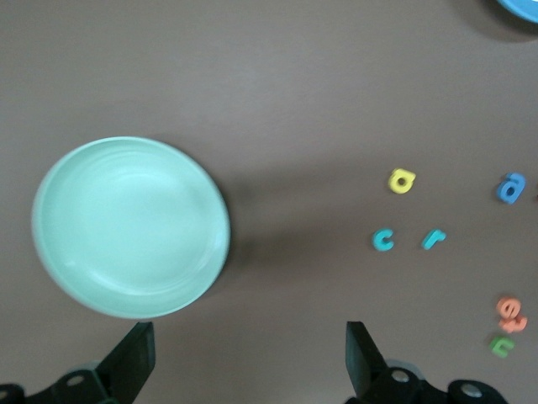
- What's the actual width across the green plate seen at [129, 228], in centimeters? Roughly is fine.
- About 20 centimeters.
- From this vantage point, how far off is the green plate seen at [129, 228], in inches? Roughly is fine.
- 14 inches, roughly.
